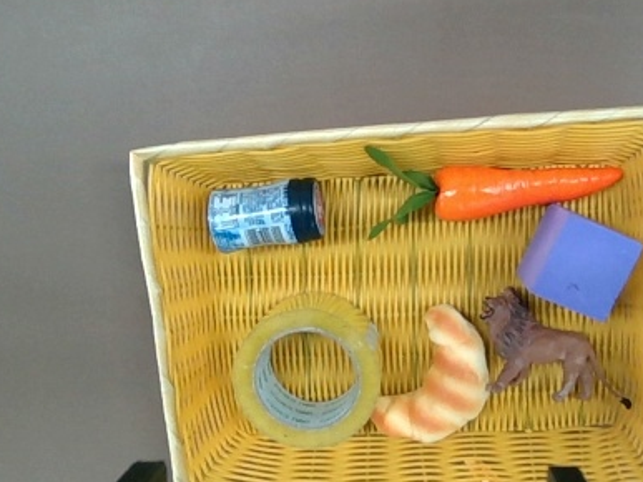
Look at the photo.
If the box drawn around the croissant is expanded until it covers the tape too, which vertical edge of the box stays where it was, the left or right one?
Right.
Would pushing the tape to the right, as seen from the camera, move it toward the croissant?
Yes.
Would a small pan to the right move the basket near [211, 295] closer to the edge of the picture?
Yes.
